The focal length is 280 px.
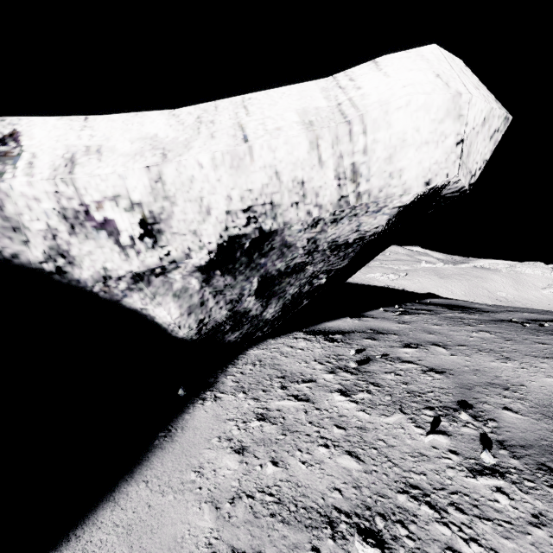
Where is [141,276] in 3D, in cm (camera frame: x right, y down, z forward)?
(-87, 0, 178)

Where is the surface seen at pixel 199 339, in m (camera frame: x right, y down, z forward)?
(-0.63, 0.51, 2.27)

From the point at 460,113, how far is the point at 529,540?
2016 millimetres

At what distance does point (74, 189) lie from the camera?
60.1 inches

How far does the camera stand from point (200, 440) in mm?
1397

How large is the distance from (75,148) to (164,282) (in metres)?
0.94

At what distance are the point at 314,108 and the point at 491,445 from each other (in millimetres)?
2065

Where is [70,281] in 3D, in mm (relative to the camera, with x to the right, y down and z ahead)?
(-1258, 29, 1688)

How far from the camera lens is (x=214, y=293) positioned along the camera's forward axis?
6.82 feet

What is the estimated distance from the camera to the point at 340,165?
5.86 feet

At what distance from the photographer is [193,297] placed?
202cm

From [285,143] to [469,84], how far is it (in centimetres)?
129

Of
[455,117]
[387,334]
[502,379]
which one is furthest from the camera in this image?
[387,334]

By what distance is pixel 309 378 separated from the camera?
6.54 ft

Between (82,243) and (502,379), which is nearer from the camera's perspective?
(82,243)

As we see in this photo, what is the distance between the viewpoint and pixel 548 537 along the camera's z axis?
85cm

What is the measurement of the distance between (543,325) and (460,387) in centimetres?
243

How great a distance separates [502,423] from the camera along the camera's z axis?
1.39m

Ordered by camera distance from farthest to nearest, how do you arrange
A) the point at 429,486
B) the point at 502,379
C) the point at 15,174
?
1. the point at 502,379
2. the point at 15,174
3. the point at 429,486

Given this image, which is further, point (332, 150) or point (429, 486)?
point (332, 150)

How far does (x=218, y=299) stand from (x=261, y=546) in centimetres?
148

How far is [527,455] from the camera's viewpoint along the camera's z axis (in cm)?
117

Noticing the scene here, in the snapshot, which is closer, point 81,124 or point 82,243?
point 82,243
